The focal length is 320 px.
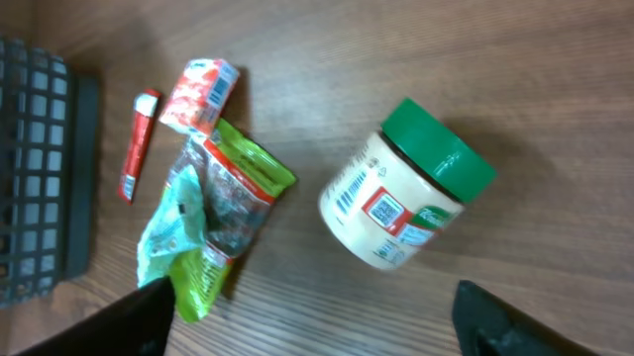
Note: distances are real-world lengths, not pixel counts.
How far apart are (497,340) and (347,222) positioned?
10.7 cm

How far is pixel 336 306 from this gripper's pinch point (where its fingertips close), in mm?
171

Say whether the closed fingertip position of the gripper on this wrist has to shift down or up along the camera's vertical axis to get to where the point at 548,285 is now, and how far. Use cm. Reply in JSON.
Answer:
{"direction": "down", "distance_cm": 2.6}

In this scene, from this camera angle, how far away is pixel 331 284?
10.00 inches

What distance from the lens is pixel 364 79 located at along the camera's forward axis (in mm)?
248

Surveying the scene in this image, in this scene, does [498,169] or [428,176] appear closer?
[428,176]

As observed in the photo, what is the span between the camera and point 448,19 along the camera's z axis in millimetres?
217

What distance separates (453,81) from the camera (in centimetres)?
21.3

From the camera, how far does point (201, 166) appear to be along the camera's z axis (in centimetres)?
30.7

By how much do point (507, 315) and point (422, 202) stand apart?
92 millimetres

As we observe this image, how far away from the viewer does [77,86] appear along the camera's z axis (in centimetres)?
46.7

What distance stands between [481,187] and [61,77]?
21.39 inches

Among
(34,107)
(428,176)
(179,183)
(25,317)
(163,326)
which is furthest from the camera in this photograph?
(25,317)

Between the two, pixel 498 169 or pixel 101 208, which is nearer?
pixel 498 169

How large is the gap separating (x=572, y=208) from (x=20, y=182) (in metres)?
0.565

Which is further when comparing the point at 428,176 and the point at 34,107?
the point at 34,107

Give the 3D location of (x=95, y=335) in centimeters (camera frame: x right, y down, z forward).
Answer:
(-4.2, 3.1, 6.1)

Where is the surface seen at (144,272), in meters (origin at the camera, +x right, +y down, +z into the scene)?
(-0.157, 0.088, 0.295)

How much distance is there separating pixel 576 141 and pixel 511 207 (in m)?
0.048

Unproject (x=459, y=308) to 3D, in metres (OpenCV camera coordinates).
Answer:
(0.040, 0.036, 0.088)

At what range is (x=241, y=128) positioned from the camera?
1.045 ft

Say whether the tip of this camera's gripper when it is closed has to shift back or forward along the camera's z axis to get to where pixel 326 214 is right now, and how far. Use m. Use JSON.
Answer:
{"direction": "forward", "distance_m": 0.091}

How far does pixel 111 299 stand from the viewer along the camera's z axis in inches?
17.27

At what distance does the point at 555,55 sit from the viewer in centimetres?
18.3

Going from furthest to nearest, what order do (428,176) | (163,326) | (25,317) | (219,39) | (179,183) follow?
(25,317) → (219,39) → (179,183) → (428,176) → (163,326)

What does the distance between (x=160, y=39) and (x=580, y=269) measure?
1.544 ft

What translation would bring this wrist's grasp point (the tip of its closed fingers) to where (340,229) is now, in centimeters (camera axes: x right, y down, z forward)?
(1.5, -0.6, 8.3)
